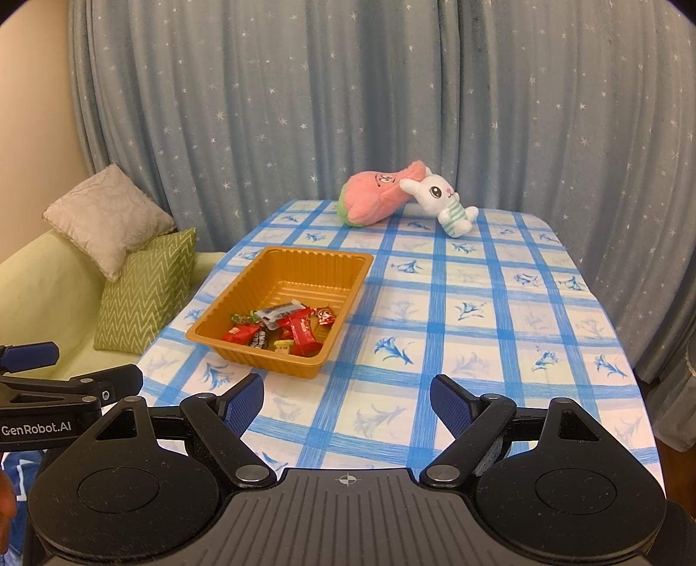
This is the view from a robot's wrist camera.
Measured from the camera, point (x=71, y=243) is 86.9 centimetres away.
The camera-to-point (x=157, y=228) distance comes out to 114.1 centimetres.
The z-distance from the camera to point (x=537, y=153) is 78.7 centimetres.
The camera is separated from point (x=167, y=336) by 51.1 centimetres.
